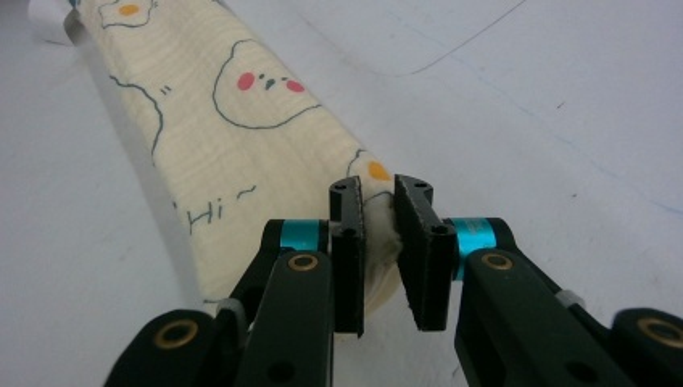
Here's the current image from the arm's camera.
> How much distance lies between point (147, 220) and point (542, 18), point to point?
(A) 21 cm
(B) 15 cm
(A) 21 cm
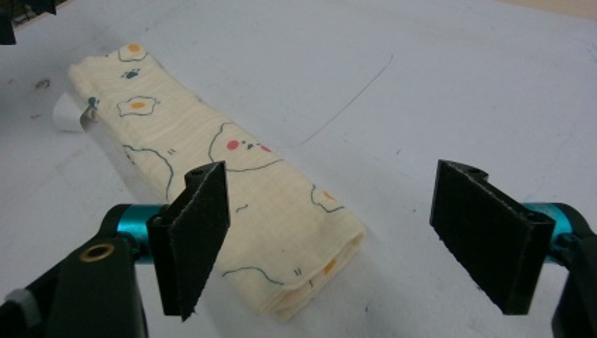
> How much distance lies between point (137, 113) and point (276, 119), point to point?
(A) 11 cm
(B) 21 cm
(A) 11 cm
